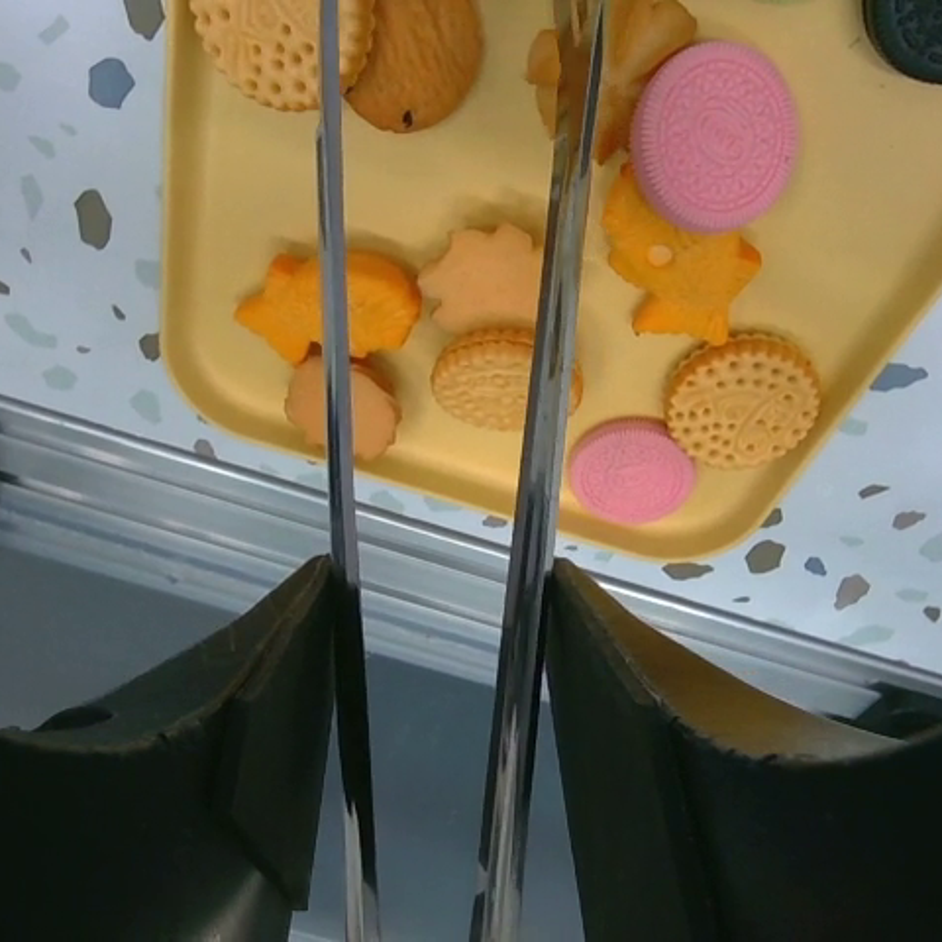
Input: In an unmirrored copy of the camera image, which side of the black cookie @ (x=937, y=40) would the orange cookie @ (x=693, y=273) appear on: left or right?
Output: left
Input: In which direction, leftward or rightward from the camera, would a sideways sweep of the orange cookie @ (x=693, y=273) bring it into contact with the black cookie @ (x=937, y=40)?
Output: rightward
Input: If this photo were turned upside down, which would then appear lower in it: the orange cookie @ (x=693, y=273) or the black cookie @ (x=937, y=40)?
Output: the black cookie
